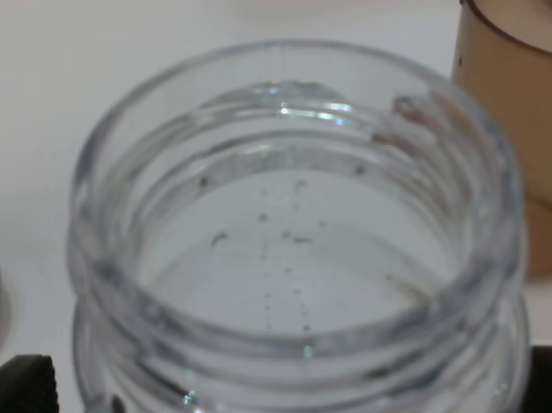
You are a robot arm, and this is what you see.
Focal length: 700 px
what is distance of the spot at pixel <360, 46> to the camera
[cm]
Answer:
34.0 cm
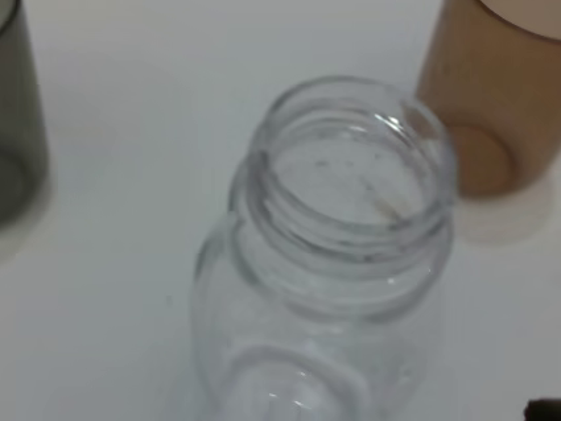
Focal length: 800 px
what is distance of the spot at pixel <483, 86> to the camera
[cm]
Answer:
30.4 cm
